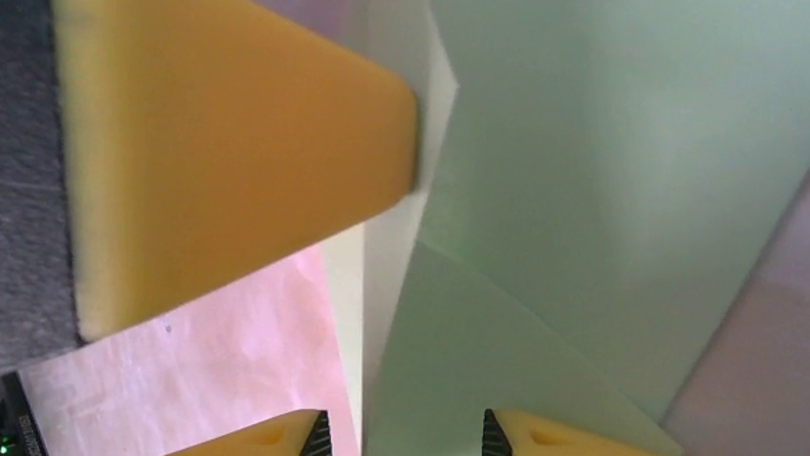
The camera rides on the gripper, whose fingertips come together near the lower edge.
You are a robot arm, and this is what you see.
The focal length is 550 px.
**Would a move to the left bring the gripper in line with the mint-green paper sheet at x=645, y=45?**
no

**How far is it, along the gripper's heading, from the fingertips to the mint-green paper sheet at x=645, y=45 (mm)? Roughly is fine.**
about 15 millimetres

